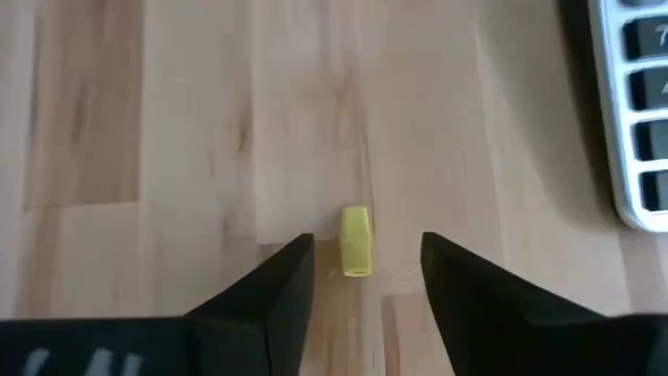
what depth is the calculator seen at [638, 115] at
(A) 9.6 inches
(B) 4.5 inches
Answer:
B
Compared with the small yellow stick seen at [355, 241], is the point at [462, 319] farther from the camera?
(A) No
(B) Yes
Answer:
A
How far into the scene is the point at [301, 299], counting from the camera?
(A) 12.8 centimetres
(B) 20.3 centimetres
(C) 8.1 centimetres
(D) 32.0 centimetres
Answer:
C
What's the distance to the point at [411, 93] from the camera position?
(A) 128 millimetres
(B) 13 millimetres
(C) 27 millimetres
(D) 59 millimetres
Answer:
A
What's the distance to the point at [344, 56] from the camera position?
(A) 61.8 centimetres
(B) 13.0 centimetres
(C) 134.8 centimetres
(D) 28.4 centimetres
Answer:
B
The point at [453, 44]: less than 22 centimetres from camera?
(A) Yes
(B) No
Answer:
A
